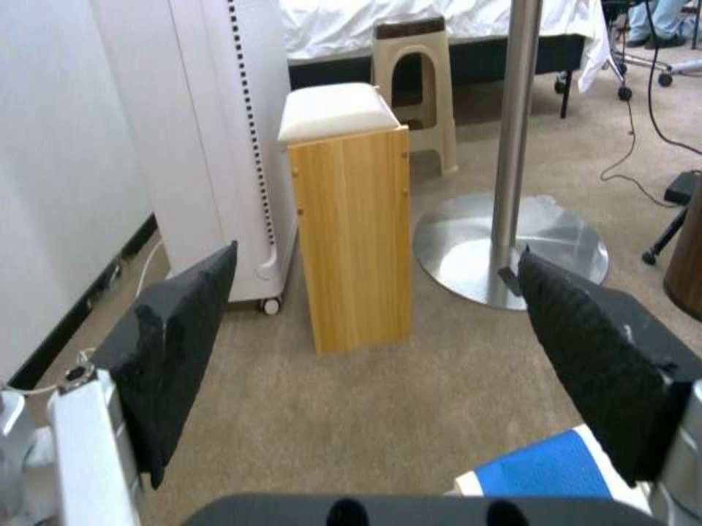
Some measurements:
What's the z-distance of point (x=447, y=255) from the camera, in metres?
1.113 metres
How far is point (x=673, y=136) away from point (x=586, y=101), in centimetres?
58.2 centimetres
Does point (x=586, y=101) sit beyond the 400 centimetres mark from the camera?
no
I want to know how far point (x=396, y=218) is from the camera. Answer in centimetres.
76.8 centimetres
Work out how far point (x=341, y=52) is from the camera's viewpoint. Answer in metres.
1.878 metres
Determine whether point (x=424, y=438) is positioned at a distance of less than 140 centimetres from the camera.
yes
